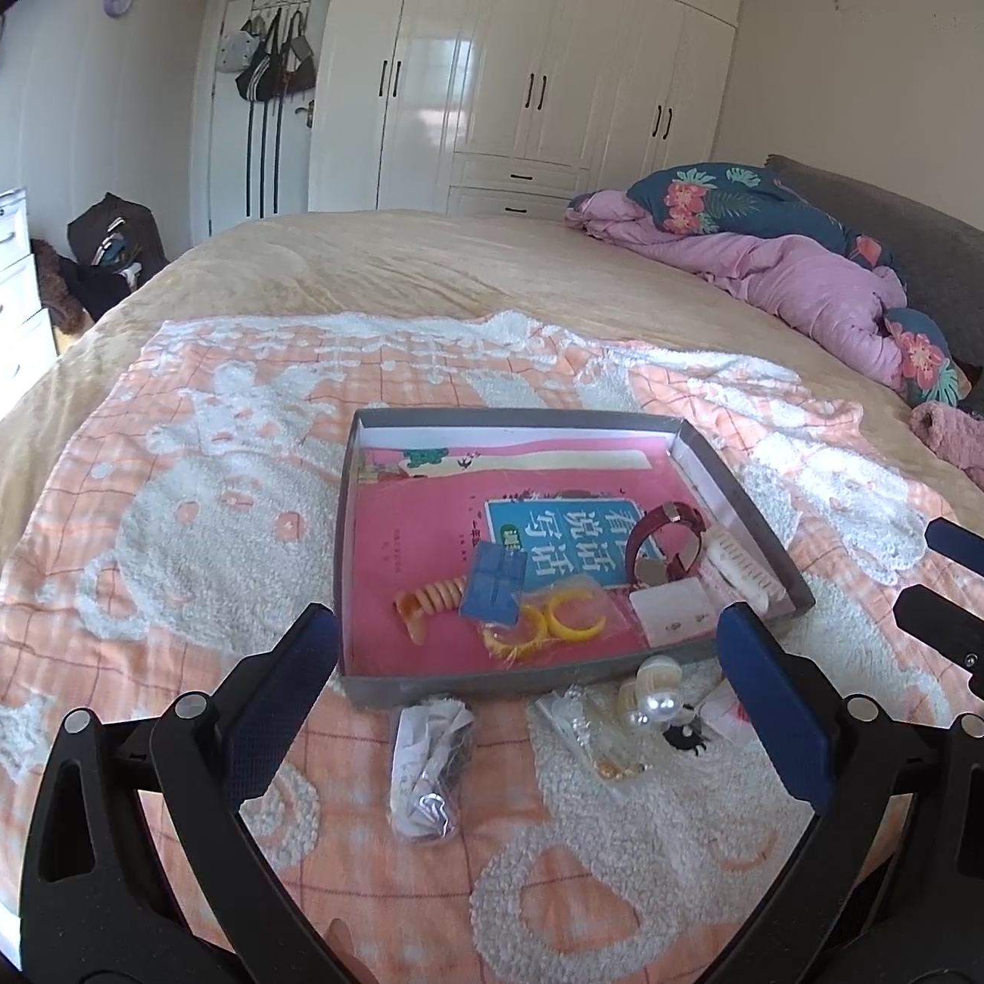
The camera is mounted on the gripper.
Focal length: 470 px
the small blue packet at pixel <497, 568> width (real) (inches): 1.2
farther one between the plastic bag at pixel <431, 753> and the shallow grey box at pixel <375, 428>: shallow grey box
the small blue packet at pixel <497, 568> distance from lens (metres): 0.251
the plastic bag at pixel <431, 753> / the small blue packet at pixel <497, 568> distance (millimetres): 106
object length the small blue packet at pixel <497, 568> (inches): 1.7
